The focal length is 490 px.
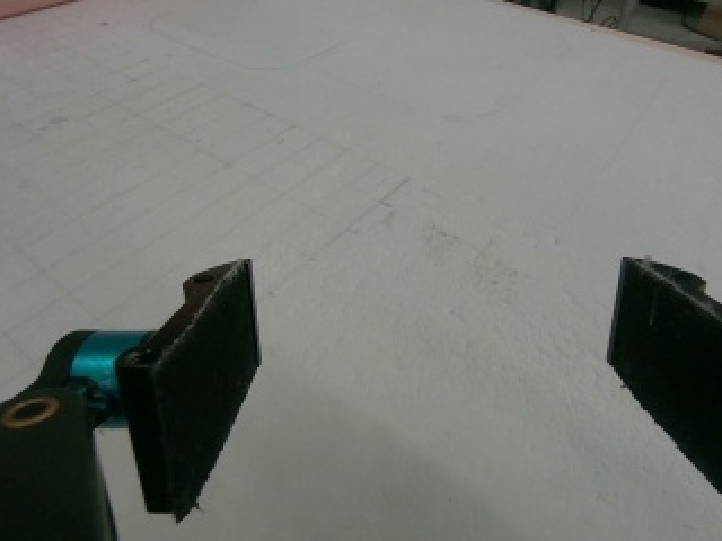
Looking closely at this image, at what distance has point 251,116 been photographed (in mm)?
283

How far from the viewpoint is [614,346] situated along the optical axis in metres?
0.099

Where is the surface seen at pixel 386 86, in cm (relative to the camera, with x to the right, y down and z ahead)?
(1.7, -11.6, 30.9)

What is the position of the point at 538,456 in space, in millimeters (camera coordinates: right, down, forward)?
(54, 56, 146)

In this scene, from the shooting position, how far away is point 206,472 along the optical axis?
78mm

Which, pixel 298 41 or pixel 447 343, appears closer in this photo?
pixel 447 343

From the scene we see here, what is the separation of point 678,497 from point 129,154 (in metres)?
0.272

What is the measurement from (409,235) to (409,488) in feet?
0.351

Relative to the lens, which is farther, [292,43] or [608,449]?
[292,43]

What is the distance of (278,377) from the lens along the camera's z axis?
0.544 feet

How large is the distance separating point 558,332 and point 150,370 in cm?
15.1

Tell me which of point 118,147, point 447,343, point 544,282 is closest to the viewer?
point 447,343

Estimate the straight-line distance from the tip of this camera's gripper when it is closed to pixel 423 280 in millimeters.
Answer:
84

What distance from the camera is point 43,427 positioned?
0.059m

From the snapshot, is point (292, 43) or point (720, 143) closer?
point (720, 143)

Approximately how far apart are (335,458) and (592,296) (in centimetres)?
11.7

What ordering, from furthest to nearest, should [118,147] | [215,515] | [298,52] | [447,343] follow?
[298,52]
[118,147]
[447,343]
[215,515]

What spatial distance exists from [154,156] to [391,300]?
0.152 meters

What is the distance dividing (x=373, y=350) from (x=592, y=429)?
0.075 m

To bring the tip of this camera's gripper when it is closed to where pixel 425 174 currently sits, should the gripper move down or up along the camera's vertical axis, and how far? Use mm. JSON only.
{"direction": "up", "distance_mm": 54}

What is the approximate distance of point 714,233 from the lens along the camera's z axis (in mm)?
216

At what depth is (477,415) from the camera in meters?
0.155

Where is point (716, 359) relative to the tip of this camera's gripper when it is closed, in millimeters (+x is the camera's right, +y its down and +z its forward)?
(39, 7, -41)

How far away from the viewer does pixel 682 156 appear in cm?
25.8

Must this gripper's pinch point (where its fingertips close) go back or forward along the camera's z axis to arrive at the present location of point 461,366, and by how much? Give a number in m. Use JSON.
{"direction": "forward", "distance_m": 0.056}

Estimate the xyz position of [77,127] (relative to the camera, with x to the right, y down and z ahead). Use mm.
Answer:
(-155, -79, 275)

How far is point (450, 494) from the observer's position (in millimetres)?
139
